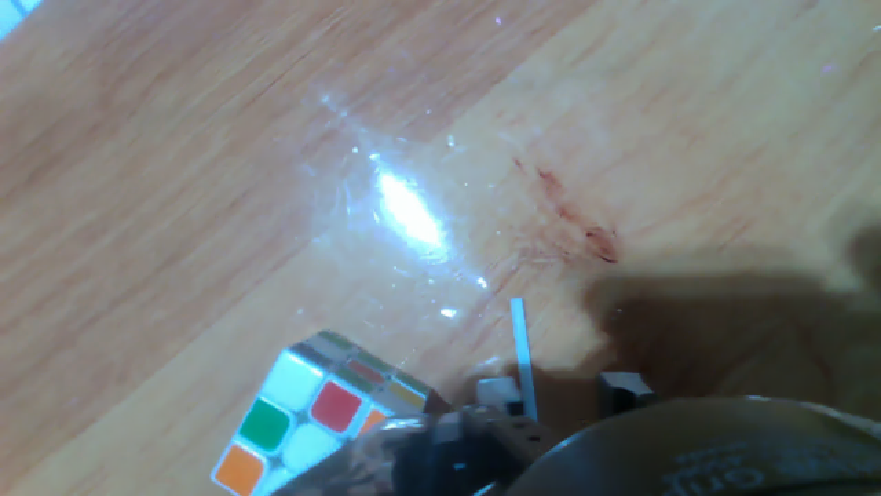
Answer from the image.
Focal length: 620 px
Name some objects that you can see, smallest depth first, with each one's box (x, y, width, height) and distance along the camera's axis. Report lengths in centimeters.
- rubik's cube: [212, 331, 220, 165]; 25.6 cm
- thin white stick: [511, 298, 27, 124]; 31.1 cm

